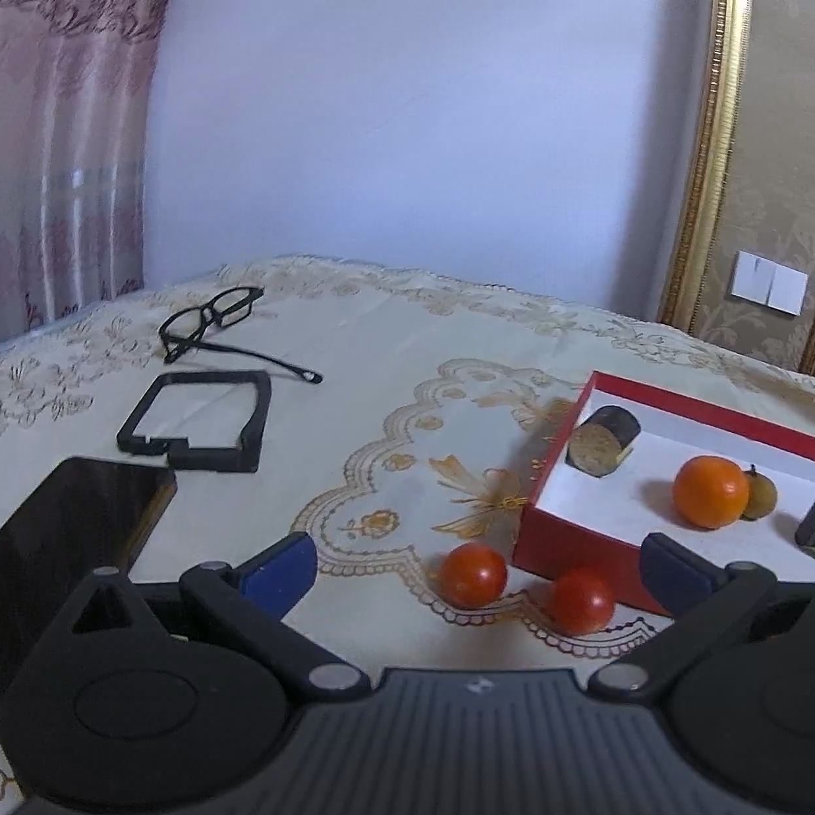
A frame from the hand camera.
Input: hey, in this photo is the red tomato at (473, 575) on the left or right side of the brown kiwi-like fruit at (762, 489)?
Output: Left
Input: With respect to the red tomato at (473, 575), is the orange at (711, 489) on the right or the left as seen in the photo?
Output: Right
Input: To reach the dark phone, which way would the brown kiwi-like fruit at (762, 489) need to slide across the image, right or left?
Output: Left
Input: If the fingers spread to 10 mm, is the red tomato at (473, 575) narrow enough for them? (Y/N)
Output: N
Input: camera-relative depth of the dark phone versus the brown kiwi-like fruit at (762, 489): farther or closer?
Output: Closer
